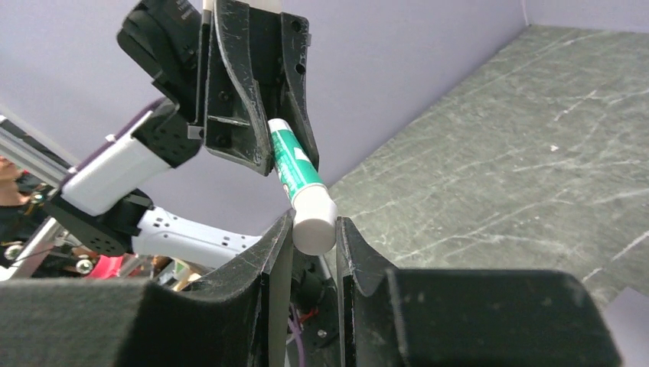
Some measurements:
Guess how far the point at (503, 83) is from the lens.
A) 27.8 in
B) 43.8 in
A) 27.8 in
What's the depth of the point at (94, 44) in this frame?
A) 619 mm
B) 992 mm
A) 619 mm
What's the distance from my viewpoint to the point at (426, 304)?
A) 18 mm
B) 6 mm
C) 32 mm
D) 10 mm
C) 32 mm
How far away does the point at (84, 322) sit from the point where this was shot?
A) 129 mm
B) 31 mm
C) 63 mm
B) 31 mm
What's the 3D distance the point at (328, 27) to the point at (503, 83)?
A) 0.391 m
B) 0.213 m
A) 0.391 m
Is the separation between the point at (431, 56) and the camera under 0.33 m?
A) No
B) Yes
A) No
